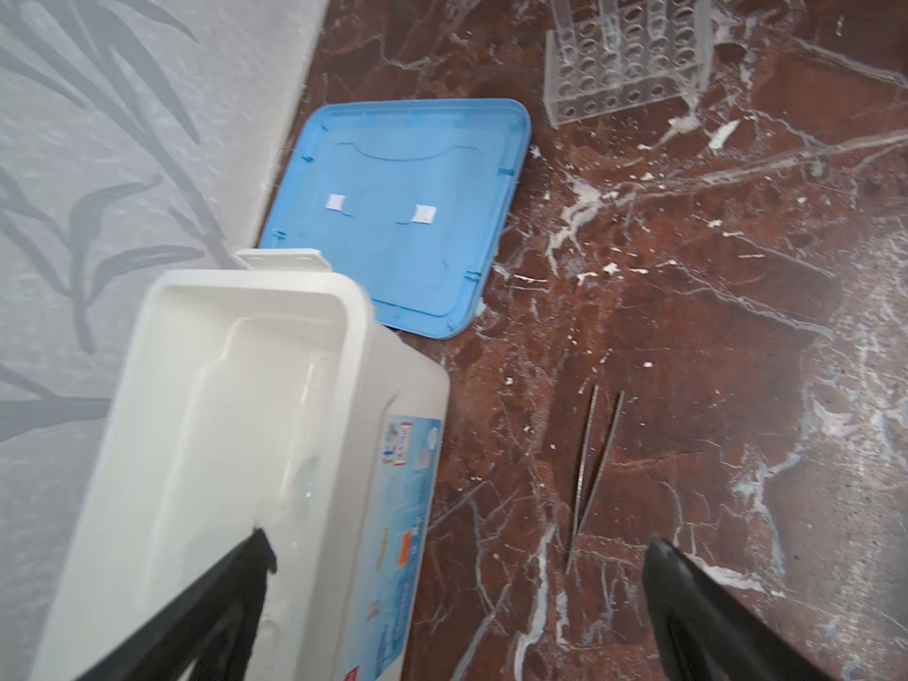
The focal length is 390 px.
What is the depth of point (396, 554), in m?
0.295
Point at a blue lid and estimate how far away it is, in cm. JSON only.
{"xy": [401, 175], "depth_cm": 45.5}
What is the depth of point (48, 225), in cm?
40.4
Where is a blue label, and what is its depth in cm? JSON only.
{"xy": [394, 534], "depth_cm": 29.0}
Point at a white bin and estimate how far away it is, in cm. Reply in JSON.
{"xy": [279, 408], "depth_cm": 42.5}
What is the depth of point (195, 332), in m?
0.345
